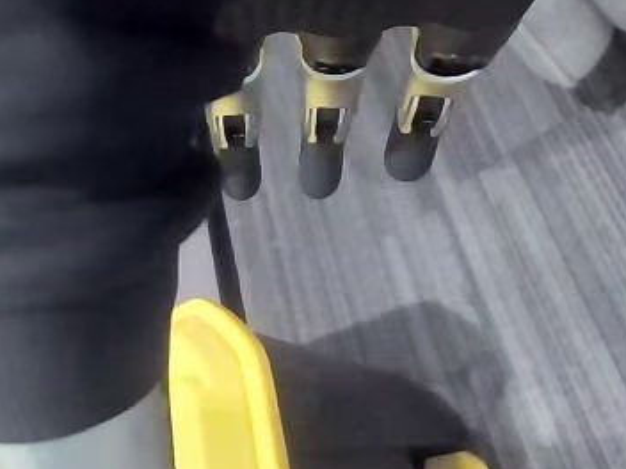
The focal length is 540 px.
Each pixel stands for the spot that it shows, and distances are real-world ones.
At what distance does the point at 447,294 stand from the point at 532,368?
0.451 feet

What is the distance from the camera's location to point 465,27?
96mm

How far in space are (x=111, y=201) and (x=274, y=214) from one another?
90.8cm

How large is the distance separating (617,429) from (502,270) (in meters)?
0.21

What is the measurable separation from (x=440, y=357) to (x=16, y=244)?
2.280ft

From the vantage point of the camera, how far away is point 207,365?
0.35m

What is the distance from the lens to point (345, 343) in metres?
0.79

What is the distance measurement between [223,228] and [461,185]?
0.45 meters

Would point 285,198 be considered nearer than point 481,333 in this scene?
No

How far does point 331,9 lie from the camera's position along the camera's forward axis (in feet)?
0.24

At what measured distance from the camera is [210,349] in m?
0.36

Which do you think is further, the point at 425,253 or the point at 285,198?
the point at 285,198

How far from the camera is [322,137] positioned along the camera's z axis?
169 millimetres

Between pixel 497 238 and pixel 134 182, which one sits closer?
pixel 134 182

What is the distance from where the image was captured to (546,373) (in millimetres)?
615

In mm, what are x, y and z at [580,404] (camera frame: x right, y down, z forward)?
(280, 179, 586)

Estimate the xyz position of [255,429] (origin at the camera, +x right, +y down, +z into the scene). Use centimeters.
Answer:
(-3.6, 12.1, 32.4)

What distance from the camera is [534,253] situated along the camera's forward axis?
664 mm

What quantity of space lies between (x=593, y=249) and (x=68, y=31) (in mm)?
671

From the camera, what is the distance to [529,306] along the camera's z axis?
2.132ft

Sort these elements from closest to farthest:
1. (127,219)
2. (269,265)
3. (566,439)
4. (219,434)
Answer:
(127,219)
(219,434)
(566,439)
(269,265)

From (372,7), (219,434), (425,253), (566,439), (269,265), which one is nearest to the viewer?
(372,7)

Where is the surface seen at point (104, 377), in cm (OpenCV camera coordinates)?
(-2.1, 1.4, 5.2)
